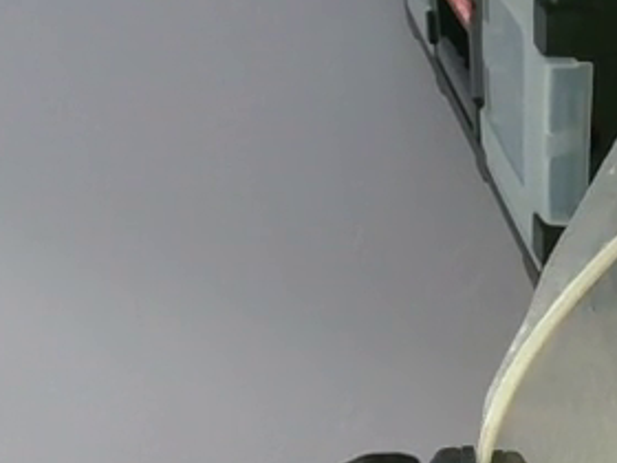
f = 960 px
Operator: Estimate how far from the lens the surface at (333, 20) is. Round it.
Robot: 74 centimeters from the camera.
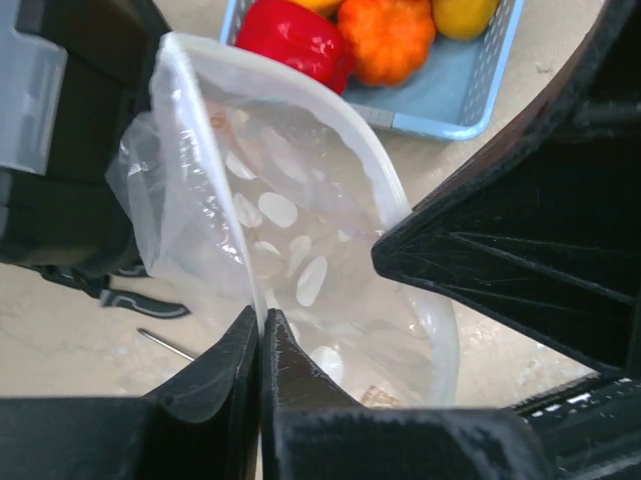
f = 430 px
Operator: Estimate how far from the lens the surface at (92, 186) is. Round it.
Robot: 27 centimeters from the camera.
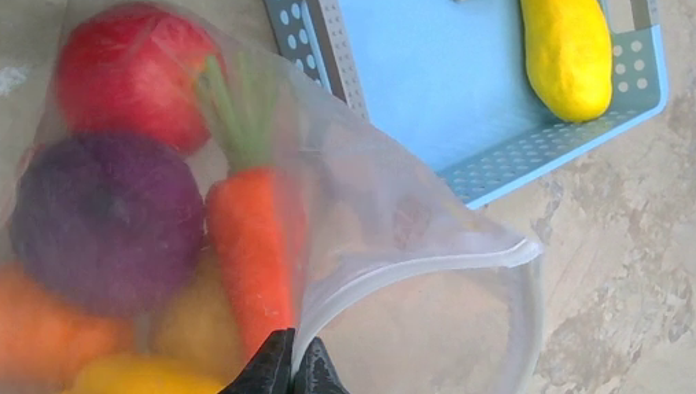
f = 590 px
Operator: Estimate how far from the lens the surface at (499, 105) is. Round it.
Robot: 49 centimeters from the camera.
